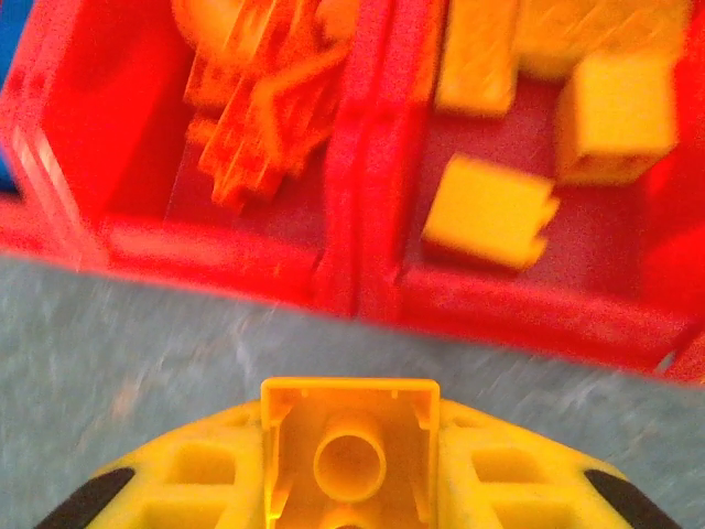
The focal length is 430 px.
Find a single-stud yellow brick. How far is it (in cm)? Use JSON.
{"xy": [490, 208], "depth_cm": 15.9}
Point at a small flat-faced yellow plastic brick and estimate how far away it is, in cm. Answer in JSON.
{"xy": [478, 72], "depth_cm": 18.9}
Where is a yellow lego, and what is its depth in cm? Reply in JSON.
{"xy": [559, 32], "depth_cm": 18.1}
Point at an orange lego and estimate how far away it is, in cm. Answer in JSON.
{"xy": [350, 456], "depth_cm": 7.8}
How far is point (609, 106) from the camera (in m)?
0.161
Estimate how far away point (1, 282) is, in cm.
22.5
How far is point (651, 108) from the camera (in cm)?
15.9
